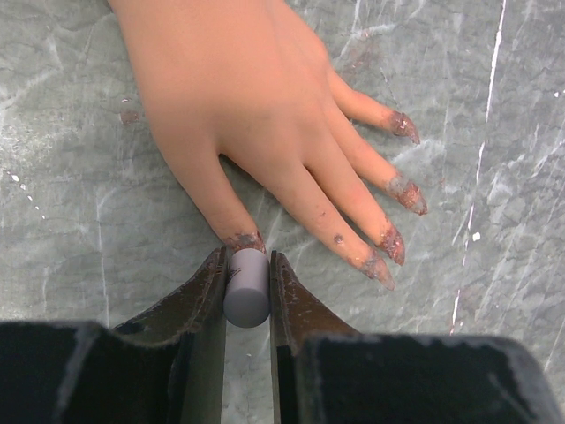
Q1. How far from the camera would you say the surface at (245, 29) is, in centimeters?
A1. 13.7 cm

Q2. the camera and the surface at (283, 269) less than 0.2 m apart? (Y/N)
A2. Y

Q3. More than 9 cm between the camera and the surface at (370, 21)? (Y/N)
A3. Y

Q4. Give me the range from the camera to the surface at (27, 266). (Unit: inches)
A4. 5.8 in

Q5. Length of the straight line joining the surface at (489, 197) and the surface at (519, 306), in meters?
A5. 0.096 m

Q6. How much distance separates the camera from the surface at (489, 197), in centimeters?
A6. 26.1 cm

